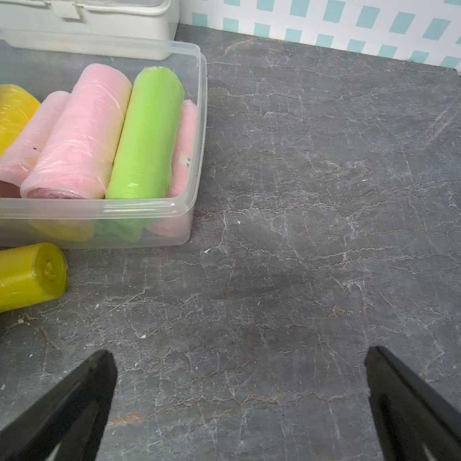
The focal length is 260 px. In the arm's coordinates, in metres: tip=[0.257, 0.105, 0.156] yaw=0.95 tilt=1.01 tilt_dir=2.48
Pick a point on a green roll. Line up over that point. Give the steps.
Green roll: at (142, 164)
Spot straight below the gripper: (227, 382)
Gap right in the picture ≈ -0.078 m
Gap up in the picture ≈ 0.143 m
Picture right, in the arm's axes = (cos(yaw), sin(yaw)) = (cos(0.95), sin(0.95)) = (0.582, 0.813)
Picture up, in the arm's axes = (-sin(yaw), cos(yaw)) = (-0.813, 0.582)
Move = gap right * picture right + gap up * picture up = -0.078 * (0.582, 0.813) + 0.143 * (-0.813, 0.582) = (-0.162, 0.020) m
New position = tip + move = (0.257, 0.105) + (-0.162, 0.020) = (0.095, 0.125) m
Length of the move = sqrt((-0.162)^2 + 0.020^2) = 0.163 m
Lined up already (within 0.02 m)? 0.163 >= 0.02, so no
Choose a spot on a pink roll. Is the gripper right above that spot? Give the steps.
Pink roll: at (70, 173)
Spot straight below the gripper: (227, 382)
Gap right in the picture ≈ -0.127 m
Gap up in the picture ≈ 0.124 m
Picture right, in the arm's axes = (cos(yaw), sin(yaw)) = (cos(0.95), sin(0.95)) = (0.582, 0.813)
Picture up, in the arm's axes = (-sin(yaw), cos(yaw)) = (-0.813, 0.582)
Move = gap right * picture right + gap up * picture up = -0.127 * (0.582, 0.813) + 0.124 * (-0.813, 0.582) = (-0.175, -0.031) m
New position = tip + move = (0.257, 0.105) + (-0.175, -0.031) = (0.082, 0.074) m
Length of the move = sqrt((-0.175)^2 + (-0.031)^2) = 0.178 m
Lined up (within 0.02 m)? 0.178 >= 0.02, so no
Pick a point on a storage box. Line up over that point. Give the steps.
Storage box: at (98, 215)
Spot straight below the gripper: (227, 382)
Gap right in the picture ≈ -0.100 m
Gap up in the picture ≈ 0.096 m
Picture right, in the arm's axes = (cos(yaw), sin(yaw)) = (cos(0.95), sin(0.95)) = (0.582, 0.813)
Picture up, in the arm's axes = (-sin(yaw), cos(yaw)) = (-0.813, 0.582)
Move = gap right * picture right + gap up * picture up = -0.100 * (0.582, 0.813) + 0.096 * (-0.813, 0.582) = (-0.136, -0.025) m
New position = tip + move = (0.257, 0.105) + (-0.136, -0.025) = (0.121, 0.080) m
Length of the move = sqrt((-0.136)^2 + (-0.025)^2) = 0.138 m
Lined up already (within 0.02 m)? 0.138 >= 0.02, so no
